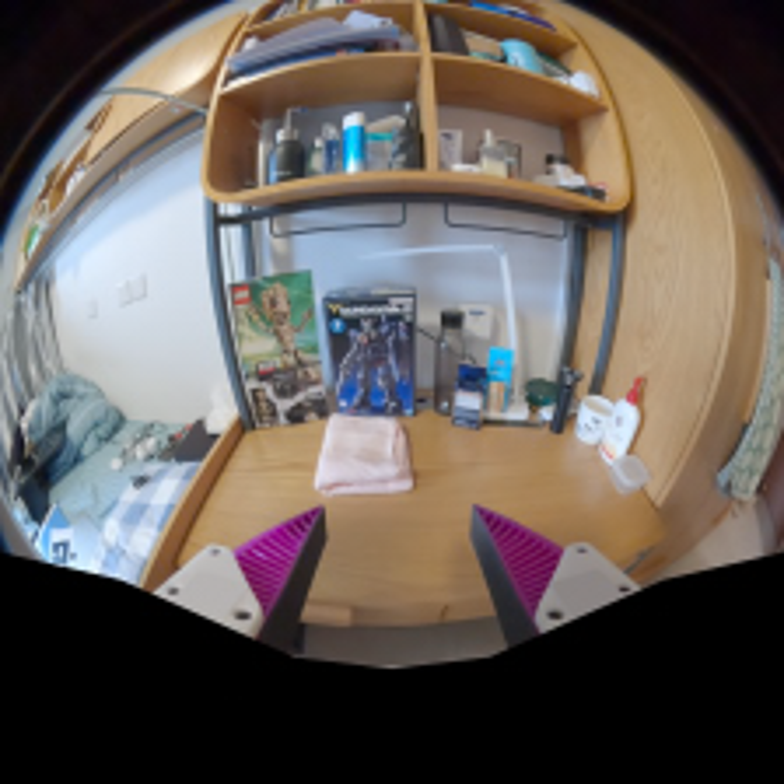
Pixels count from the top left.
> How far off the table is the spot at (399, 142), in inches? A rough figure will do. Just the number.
24
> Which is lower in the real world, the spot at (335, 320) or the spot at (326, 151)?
spot at (335, 320)
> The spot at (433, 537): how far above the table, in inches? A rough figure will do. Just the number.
0
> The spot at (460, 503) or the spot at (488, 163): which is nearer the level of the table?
spot at (460, 503)
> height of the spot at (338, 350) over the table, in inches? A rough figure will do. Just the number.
7
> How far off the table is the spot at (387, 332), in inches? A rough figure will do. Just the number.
9
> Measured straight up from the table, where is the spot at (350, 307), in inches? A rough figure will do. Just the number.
11
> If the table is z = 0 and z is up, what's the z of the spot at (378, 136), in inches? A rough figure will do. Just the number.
25
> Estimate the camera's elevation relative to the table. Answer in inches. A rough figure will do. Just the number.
17
